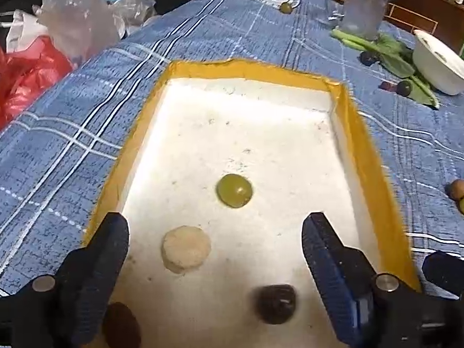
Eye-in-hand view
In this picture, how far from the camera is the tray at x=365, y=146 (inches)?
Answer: 10.1 in
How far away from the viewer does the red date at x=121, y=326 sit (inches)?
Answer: 6.1 in
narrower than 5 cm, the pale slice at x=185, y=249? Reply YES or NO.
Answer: YES
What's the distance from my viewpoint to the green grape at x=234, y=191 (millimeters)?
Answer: 231 mm
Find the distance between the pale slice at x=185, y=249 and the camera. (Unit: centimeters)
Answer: 19.0 cm
